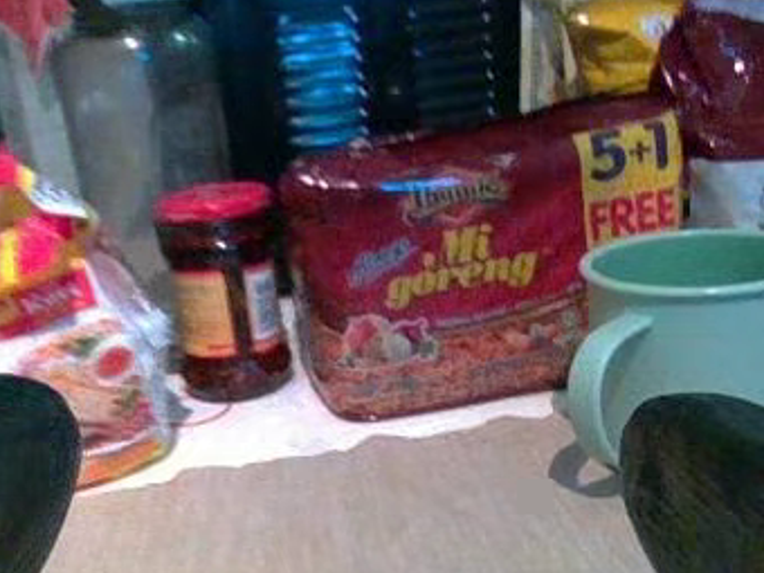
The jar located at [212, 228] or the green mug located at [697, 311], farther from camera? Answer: the jar
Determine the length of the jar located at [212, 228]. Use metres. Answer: 0.113 m
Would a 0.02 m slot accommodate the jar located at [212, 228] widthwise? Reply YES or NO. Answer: NO
